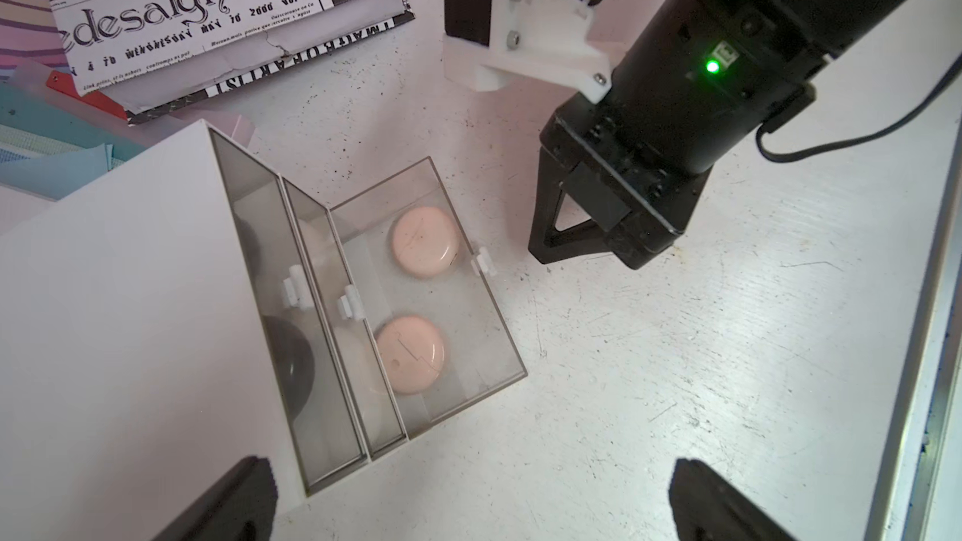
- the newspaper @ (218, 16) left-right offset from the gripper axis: left 20.5 centimeters
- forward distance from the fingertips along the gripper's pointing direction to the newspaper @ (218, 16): 27.6 centimeters
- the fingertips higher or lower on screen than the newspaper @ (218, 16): lower
